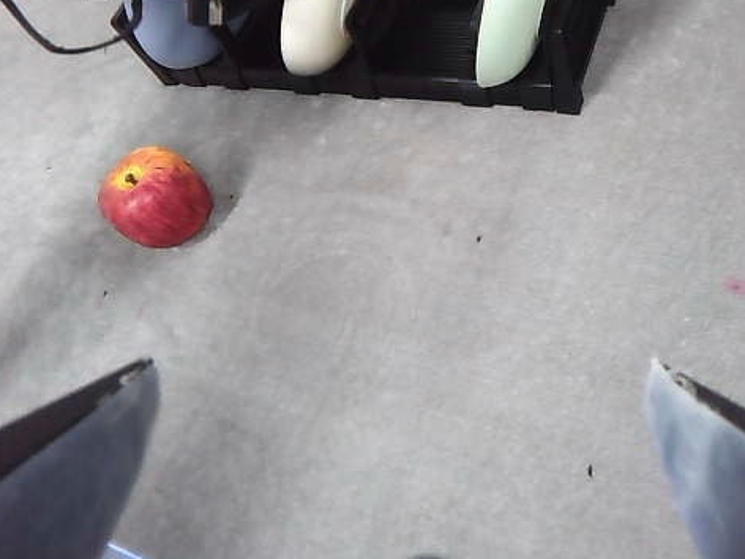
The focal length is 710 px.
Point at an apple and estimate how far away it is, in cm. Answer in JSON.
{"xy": [152, 196], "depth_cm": 51.0}
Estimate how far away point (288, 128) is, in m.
0.59
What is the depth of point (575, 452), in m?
0.38
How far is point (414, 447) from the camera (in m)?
0.41
